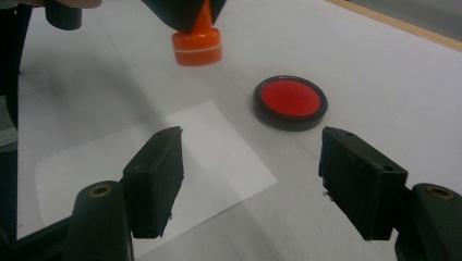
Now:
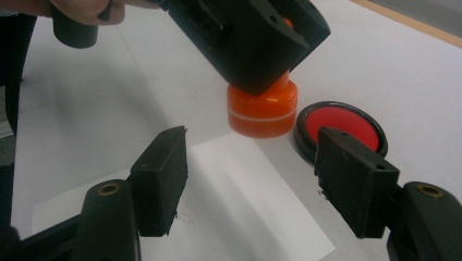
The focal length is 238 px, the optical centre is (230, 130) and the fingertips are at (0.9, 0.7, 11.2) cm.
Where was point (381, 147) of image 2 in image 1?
[322, 107]
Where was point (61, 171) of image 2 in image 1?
[58, 139]
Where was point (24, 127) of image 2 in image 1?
[24, 109]
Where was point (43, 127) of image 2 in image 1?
[40, 108]
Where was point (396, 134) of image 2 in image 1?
[339, 99]
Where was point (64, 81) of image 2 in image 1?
[57, 71]
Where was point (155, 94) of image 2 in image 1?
[137, 79]
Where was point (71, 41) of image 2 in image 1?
[61, 24]
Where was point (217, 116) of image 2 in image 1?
[189, 93]
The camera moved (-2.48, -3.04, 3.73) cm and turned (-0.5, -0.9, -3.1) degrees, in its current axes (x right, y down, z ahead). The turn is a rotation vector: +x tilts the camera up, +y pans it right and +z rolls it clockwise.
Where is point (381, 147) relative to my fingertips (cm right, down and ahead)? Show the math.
Match in image 1: (322, 107)
Lens distortion: small
With the camera's turn undone = (322, 107) rotated by (0.5, 0.9, 3.1) degrees = (328, 110)
Shift in x = 328 - 381 = -53 px
Pixels from centre = 328 - 230 = 98 px
Depth = (focal length × move right - pixels from centre × move ahead) / shift = (238 × (-2.48) - 98 × 3.73) / (-53) = (-590.24 - 365.54) / (-53) = -955.78 / (-53) = 18.0 cm
Right of the camera ≈ 11.6 cm
Down from the camera ≈ 1.3 cm
From the fingertips = (right, down, depth) - fingertips = (11.6, 1.3, 18.0) - (0.9, 0.7, 11.2) = (10.7, 0.6, 6.8) cm
Between the fingers? no
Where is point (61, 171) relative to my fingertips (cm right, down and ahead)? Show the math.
Match in image 1: (58, 139)
Lens distortion: small
With the camera's turn undone = (58, 139) rotated by (0.5, 0.9, 3.1) degrees = (63, 128)
Shift in y = 128 - 171 = -43 px
Pixels from centre = 128 - 130 = -2 px
Depth = (focal length × move down - pixels from centre × move ahead) / shift = (238 × (-3.04) - (-2) × 3.73) / (-43) = (-723.52 - (-7.46)) / (-43) = -716.06 / (-43) = 16.7 cm
Right of the camera = (x - centre x) × depth / focal length = (61 - 230) × 16.7 / 238 = -11.9 cm
Down from the camera = (y - centre y) × depth / focal length = (171 - 130) × 16.7 / 238 = 2.9 cm
From the fingertips = (right, down, depth) - fingertips = (-11.9, 2.9, 16.7) - (0.9, 0.7, 11.2) = (-12.8, 2.2, 5.5) cm
Between the fingers? no
